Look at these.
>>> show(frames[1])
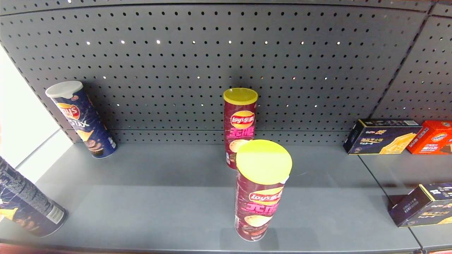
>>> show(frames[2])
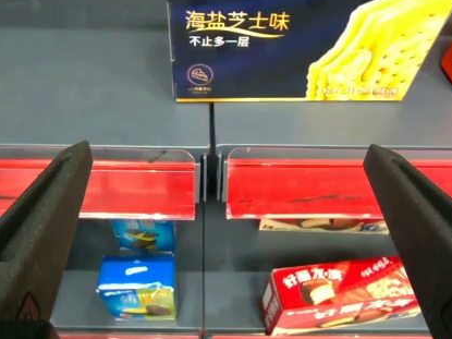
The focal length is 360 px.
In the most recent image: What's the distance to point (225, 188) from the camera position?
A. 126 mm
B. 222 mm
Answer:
B
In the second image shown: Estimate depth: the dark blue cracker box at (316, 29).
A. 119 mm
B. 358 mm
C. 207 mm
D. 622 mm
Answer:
C
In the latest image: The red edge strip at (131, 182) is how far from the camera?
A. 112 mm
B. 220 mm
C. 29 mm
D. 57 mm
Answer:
B
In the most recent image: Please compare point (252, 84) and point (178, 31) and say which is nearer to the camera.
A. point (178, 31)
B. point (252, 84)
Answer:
A
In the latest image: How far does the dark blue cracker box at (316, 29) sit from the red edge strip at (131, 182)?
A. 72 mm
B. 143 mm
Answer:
B
